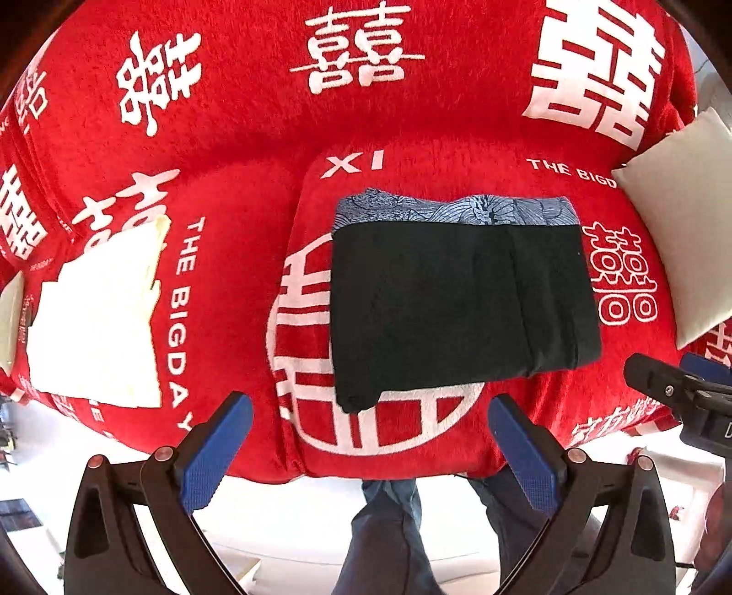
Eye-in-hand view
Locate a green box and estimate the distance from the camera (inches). not found
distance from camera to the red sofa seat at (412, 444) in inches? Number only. 11.7
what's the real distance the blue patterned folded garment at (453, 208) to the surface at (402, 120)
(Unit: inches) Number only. 9.1
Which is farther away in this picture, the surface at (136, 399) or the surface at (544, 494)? surface at (136, 399)
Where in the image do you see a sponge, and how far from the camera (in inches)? sponge not found
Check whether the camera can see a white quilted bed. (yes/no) no
